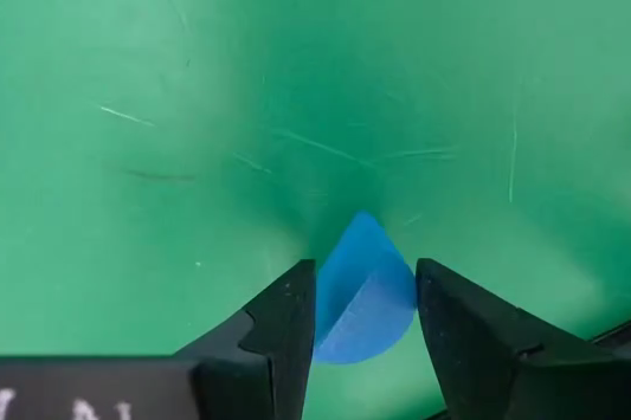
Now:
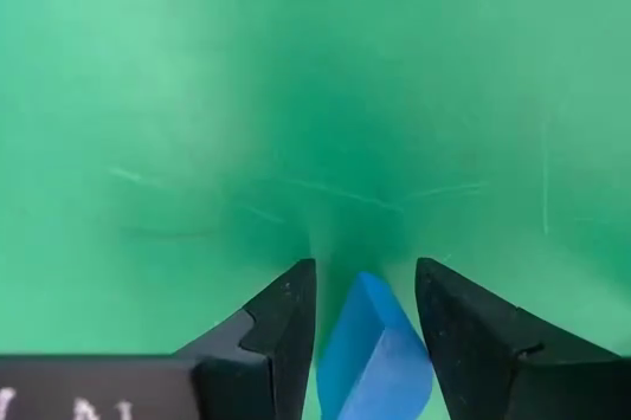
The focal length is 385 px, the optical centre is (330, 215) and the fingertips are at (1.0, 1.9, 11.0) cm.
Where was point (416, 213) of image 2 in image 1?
[392, 173]
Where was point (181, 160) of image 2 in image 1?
[172, 103]
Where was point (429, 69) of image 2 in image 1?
[412, 35]
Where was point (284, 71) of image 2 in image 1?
[276, 24]
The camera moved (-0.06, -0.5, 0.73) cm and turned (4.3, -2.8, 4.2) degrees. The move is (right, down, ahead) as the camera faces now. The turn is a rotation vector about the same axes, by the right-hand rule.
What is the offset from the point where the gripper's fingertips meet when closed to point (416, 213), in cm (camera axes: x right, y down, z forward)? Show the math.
Same point in image 1: (392, 173)
Lens distortion: small
Without the rotation = (392, 173) rotated by (-4.3, 2.8, -4.2) degrees = (409, 197)
Shift in y = 197 − 213 = -16 px
Pixels from centre = 197 − 215 = -18 px
Depth = (focal length × move down − pixels from centre × move ahead) / shift = (385 × (-0.5) − (-18) × 0.73) / (-16) = (-192.5 − (-13.14)) / (-16) = -179.36 / (-16) = 11.2 cm
Right of the camera = (x − centre x) × depth / focal length = (416 − 330) × 11.2 / 385 = 2.5 cm
Down from the camera = (y − centre y) × depth / focal length = (213 − 215) × 11.2 / 385 = -0.1 cm
Offset = (right, down, depth) − fingertips = (2.5, -0.1, 11.2) − (1.0, 1.9, 11.0) = (1.5, -2.0, 0.2) cm
Would the fingertips close on that exact spot? maybe
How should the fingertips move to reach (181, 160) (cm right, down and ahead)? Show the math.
Same point in image 1: (172, 103)
Lens distortion: small
Without the rotation = (172, 103) rotated by (-4.3, 2.8, -4.2) degrees = (190, 146)
Shift in y = 146 − 160 = -14 px
Pixels from centre = 146 − 215 = -69 px
Depth = (focal length × move down − pixels from centre × move ahead) / shift = (385 × (-0.5) − (-69) × 0.73) / (-14) = (-192.5 − (-50.37)) / (-14) = -142.13 / (-14) = 10.2 cm
Right of the camera = (x − centre x) × depth / focal length = (181 − 330) × 10.2 / 385 = -3.9 cm
Down from the camera = (y − centre y) × depth / focal length = (160 − 215) × 10.2 / 385 = -1.5 cm
Offset = (right, down, depth) − fingertips = (-3.9, -1.5, 10.2) − (1.0, 1.9, 11.0) = (-4.9, -3.4, -0.8) cm
Would the fingertips close on that exact spot? no
